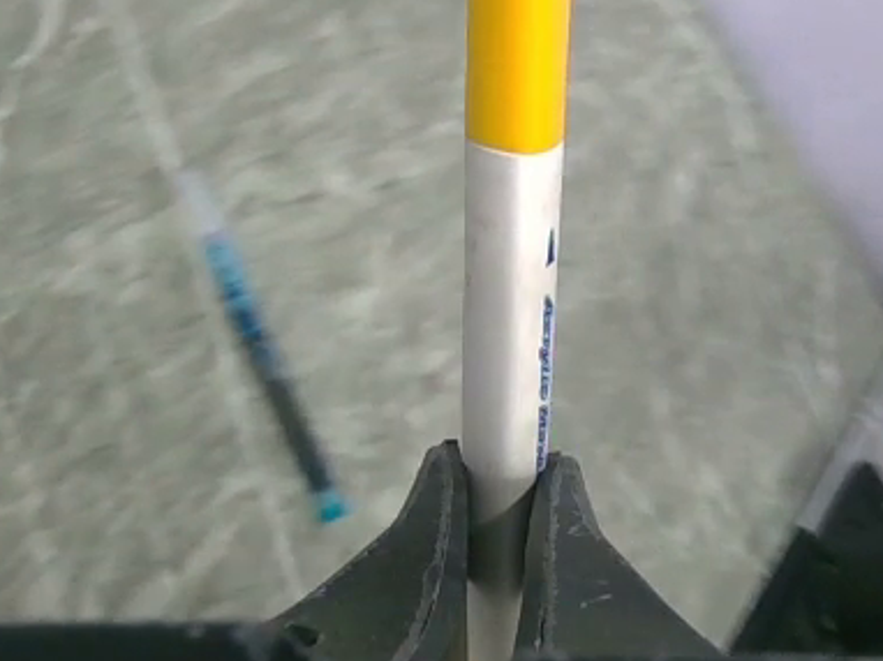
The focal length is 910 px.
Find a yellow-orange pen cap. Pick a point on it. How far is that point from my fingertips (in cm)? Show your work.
Where the fingertips would meet: at (517, 474), depth ≈ 14.9 cm
Yellow-orange pen cap: at (518, 24), depth ≈ 9.9 cm
Forward = object depth - fingertip depth = 9.9 - 14.9 = -5.0 cm
Right of the fingertips ≈ 0.2 cm
Down from the fingertips ≈ -5.5 cm
Total distance = sqrt(forward^2 + right^2 + down^2) = sqrt((-5.0)^2 + 0.2^2 + (-5.5)^2) = 7.4 cm
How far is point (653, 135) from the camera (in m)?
0.537
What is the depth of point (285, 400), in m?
0.339
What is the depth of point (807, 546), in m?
0.518
